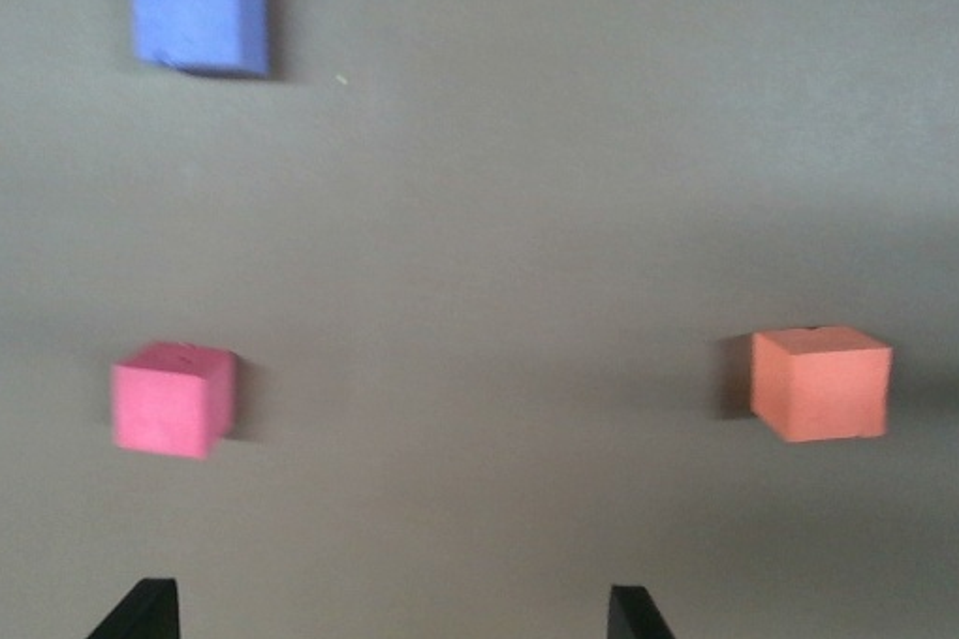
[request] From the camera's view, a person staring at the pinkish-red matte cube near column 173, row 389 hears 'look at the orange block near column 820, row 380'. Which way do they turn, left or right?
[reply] right
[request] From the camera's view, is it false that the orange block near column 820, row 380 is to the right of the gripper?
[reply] no
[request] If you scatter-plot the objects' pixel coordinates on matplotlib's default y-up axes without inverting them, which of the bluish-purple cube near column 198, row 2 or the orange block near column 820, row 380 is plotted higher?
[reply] the orange block
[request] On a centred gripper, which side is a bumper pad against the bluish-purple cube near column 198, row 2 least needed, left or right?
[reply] right
